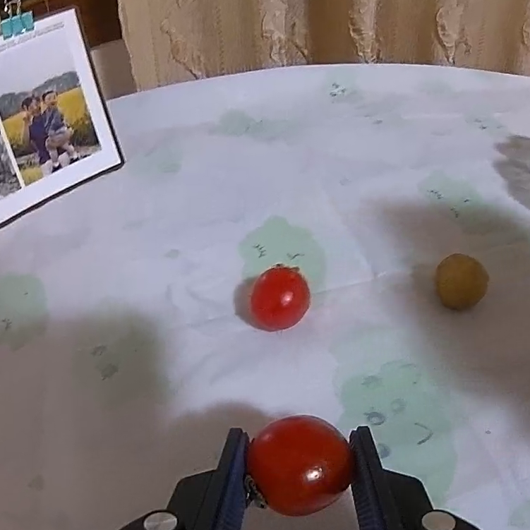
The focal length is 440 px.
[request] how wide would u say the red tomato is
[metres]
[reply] approx. 0.027 m
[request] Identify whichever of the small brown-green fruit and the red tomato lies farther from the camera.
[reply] the small brown-green fruit
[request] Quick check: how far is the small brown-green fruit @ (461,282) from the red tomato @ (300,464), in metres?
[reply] approx. 0.121 m
